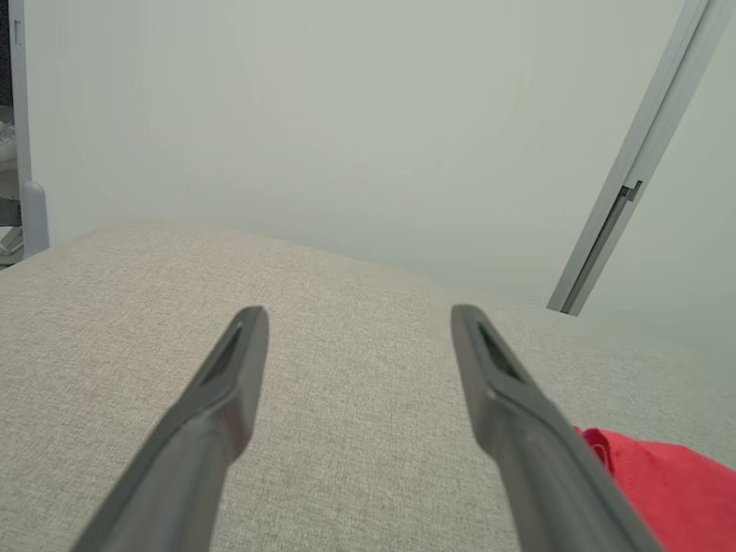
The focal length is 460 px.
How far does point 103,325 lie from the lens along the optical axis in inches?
12.18

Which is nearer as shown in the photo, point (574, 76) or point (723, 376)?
point (723, 376)

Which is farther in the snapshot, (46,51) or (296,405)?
(46,51)

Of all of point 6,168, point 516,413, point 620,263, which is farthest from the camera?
point 6,168

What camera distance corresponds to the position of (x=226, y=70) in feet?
2.350

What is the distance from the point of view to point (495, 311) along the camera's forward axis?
1.541 ft

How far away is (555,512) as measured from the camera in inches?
2.38

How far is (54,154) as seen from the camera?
79.9cm

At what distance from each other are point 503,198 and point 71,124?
0.735 meters

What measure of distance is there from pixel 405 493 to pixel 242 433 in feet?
0.607

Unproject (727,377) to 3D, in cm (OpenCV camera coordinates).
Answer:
(36.4, 10.3, 44.9)

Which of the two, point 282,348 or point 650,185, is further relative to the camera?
point 650,185

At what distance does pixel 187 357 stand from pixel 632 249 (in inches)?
29.57

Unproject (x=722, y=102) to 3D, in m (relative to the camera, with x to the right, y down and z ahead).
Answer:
(0.532, -0.262, 0.672)

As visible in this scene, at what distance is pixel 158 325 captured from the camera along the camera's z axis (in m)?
0.320

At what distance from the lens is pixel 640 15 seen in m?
0.638

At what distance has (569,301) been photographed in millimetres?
830

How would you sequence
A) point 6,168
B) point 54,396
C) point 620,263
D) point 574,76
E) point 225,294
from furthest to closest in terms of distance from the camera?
point 6,168 → point 620,263 → point 574,76 → point 225,294 → point 54,396

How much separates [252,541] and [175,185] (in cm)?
71.5

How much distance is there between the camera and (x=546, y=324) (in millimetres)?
466

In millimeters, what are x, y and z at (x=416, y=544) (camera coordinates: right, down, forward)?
(24, 128, 213)

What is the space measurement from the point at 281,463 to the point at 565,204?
66.9 cm

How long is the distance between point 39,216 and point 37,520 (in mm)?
851
